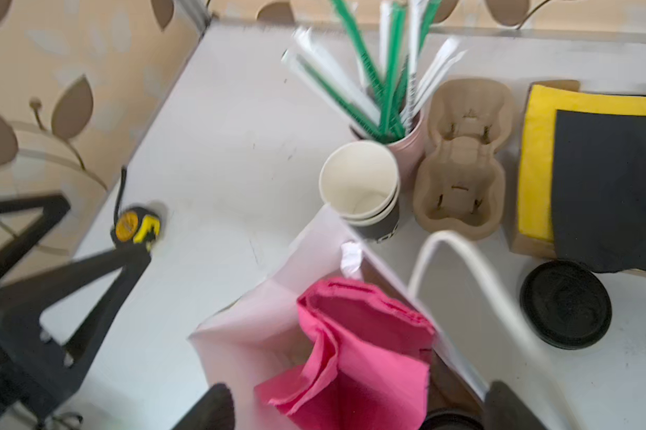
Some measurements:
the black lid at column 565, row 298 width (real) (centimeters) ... 8.4
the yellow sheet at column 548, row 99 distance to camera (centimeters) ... 45.8
